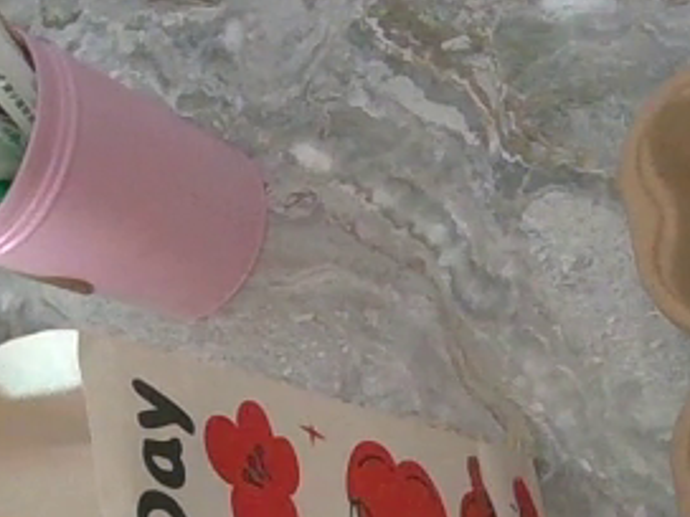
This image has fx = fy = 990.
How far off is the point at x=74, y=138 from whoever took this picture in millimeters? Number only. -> 451
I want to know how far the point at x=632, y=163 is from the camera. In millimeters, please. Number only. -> 373
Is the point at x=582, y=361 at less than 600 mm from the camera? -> yes
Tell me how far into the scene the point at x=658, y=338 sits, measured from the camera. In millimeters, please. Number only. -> 413
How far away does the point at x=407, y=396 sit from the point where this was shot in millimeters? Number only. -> 474
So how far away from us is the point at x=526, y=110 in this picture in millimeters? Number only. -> 482
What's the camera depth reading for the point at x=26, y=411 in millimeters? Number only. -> 242
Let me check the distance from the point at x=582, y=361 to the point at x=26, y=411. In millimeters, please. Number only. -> 261
